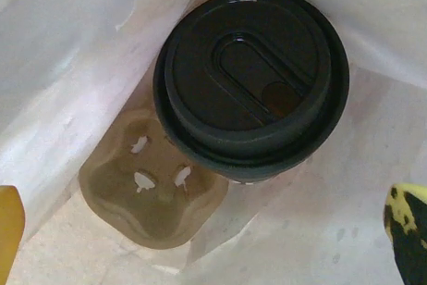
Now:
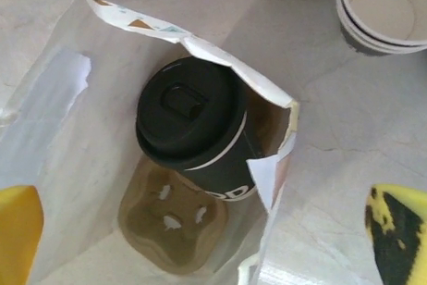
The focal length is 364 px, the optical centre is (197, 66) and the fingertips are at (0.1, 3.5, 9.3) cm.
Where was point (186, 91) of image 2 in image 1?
[259, 52]
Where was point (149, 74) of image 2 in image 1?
[195, 1]
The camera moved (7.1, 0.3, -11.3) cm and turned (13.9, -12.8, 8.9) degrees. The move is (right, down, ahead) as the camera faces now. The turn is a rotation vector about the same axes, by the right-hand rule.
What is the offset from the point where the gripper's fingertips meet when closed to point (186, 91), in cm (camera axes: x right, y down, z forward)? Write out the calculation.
Match in image 1: (259, 52)
Lens distortion: small
With the camera's turn undone = (259, 52) rotated by (-13.9, 12.8, -8.9) degrees = (354, 126)
Disparity in x = 354 - 186 = 168 px
Pixels from centre = 354 - 197 = 157 px
Depth = (focal length · move right - pixels from centre · move ahead) / disparity = (364 · 7.1 - 157 · (-11.3)) / 168 = (2584.4 - (-1774.1)) / 168 = 4358.5 / 168 = 25.9 cm
Right of the camera = (x - centre x) · depth / focal length = (186 - 197) · 25.9 / 364 = -0.8 cm
Down from the camera = (y - centre y) · depth / focal length = (91 - 66) · 25.9 / 364 = 1.8 cm
Offset = (right, down, depth) - fingertips = (-0.8, 1.8, 25.9) - (0.1, 3.5, 9.3) = (-0.9, -1.7, 16.6) cm
If I closed now, would that point be between the fingertips? no
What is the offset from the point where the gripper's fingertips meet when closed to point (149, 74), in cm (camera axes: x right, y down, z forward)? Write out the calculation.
Match in image 1: (195, 1)
Lens distortion: small
With the camera's turn undone = (195, 1) rotated by (-13.9, 12.8, -8.9) degrees = (274, 84)
Disparity in x = 274 - 149 = 125 px
Pixels from centre = 274 - 197 = 77 px
Depth = (focal length · move right - pixels from centre · move ahead) / disparity = (364 · 7.1 - 77 · (-11.3)) / 125 = (2584.4 - (-870.1)) / 125 = 3454.5 / 125 = 27.6 cm
Right of the camera = (x - centre x) · depth / focal length = (149 - 197) · 27.6 / 364 = -3.6 cm
Down from the camera = (y - centre y) · depth / focal length = (74 - 66) · 27.6 / 364 = 0.6 cm
Offset = (right, down, depth) - fingertips = (-3.6, 0.6, 27.6) - (0.1, 3.5, 9.3) = (-3.7, -2.9, 18.3) cm
If I closed now, would that point be between the fingertips? no
